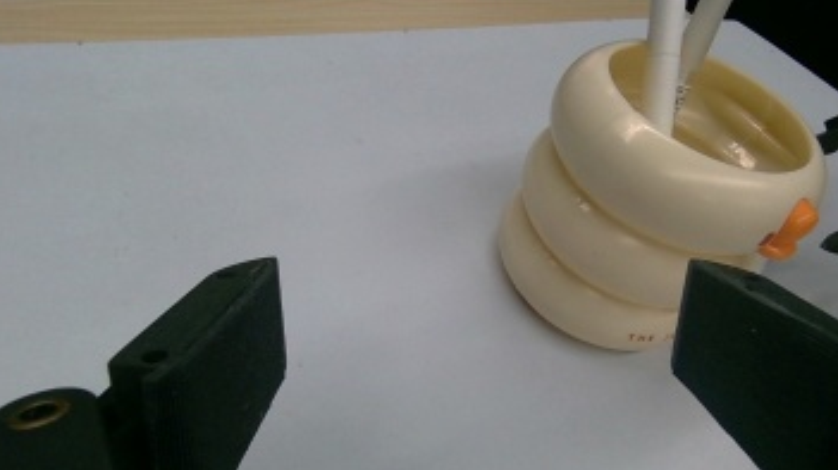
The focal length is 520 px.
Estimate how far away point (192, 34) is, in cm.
34.2
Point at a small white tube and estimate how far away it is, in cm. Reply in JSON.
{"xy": [667, 56], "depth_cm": 19.9}
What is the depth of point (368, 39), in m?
0.352
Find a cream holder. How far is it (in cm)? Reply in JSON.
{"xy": [638, 201], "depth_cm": 17.1}
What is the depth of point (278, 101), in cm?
29.0
